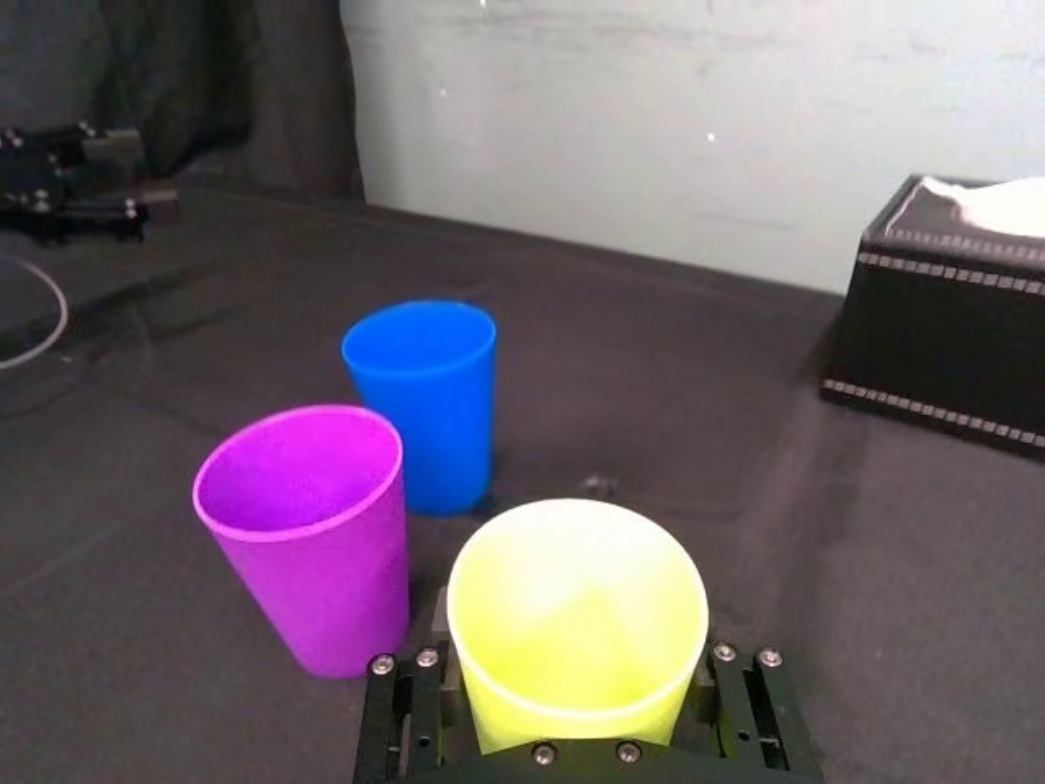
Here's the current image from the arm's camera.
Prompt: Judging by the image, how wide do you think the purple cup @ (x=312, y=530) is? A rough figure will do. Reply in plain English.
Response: The width of the purple cup @ (x=312, y=530) is 6 centimetres.

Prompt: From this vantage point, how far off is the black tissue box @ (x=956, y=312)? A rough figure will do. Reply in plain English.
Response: The camera sees the black tissue box @ (x=956, y=312) at a depth of 30 centimetres.

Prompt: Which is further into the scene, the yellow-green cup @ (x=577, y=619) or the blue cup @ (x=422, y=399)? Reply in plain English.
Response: Seen from the camera, of the yellow-green cup @ (x=577, y=619) and the blue cup @ (x=422, y=399) the further one is the blue cup.

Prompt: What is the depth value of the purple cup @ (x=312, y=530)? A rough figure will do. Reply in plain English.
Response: In this image, the depth of the purple cup @ (x=312, y=530) is roughly 18 centimetres.

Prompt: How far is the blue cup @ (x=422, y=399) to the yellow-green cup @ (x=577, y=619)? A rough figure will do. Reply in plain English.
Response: The vector from the blue cup @ (x=422, y=399) to the yellow-green cup @ (x=577, y=619) has a length of 11 centimetres.

